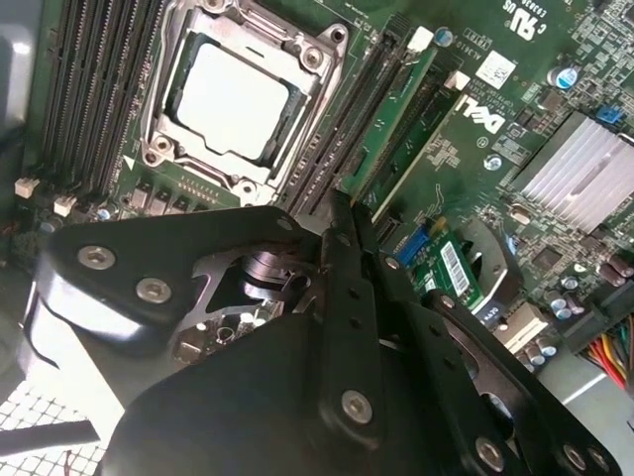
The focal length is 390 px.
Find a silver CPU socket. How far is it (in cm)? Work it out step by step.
Pixel: (232, 94)
Endpoints: (152, 78), (318, 121)
Span in pixels = sqrt((318 - 152)**2 + (121 - 78)**2) = 171 px
True span ~ 7.9 cm
Depth = focal length * true span / span in pixels = 390 * 7.9 / 171 = 18.0 cm
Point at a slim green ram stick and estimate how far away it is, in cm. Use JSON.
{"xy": [390, 125], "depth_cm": 16.6}
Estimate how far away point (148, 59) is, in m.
0.18
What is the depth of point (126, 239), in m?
0.08
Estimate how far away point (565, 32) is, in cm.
16.0
